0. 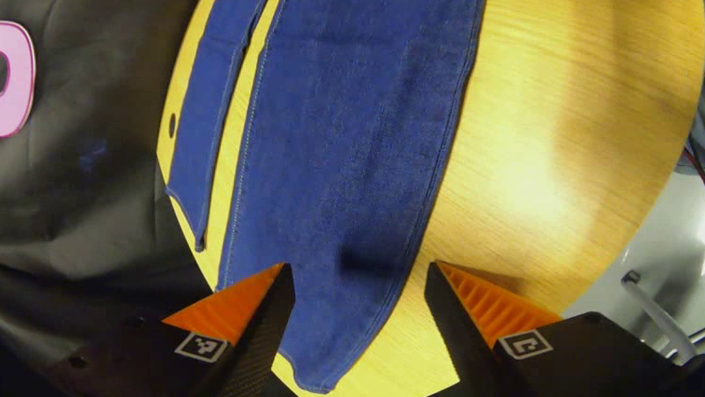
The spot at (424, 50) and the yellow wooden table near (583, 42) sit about 0.09 m from each other.
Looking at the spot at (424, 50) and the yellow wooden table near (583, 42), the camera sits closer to the yellow wooden table near (583, 42).
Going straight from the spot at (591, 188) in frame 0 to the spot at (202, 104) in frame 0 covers 0.41 m.
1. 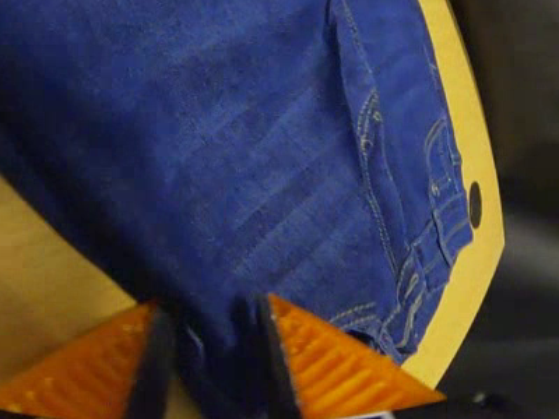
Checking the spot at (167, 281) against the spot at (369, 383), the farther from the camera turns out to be the spot at (167, 281).
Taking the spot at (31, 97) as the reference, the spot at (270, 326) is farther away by 0.04 m.
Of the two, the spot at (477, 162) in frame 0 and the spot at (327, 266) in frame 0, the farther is the spot at (327, 266) in frame 0.
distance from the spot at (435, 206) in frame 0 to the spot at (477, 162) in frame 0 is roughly 0.03 m
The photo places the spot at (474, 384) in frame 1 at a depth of 0.65 m.
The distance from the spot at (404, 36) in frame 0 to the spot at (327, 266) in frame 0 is 0.18 m.
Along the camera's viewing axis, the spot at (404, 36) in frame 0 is 0.15 m out.
